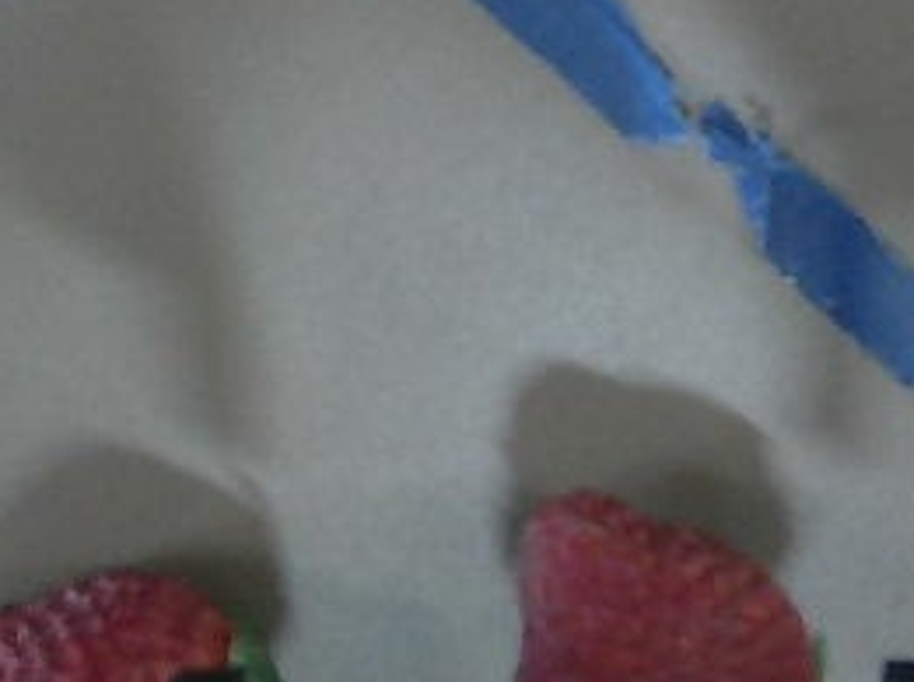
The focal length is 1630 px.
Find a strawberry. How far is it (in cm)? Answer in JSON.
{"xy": [670, 680], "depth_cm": 15.7}
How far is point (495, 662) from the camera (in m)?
0.18
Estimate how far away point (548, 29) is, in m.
0.15
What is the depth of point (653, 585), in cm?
16.2
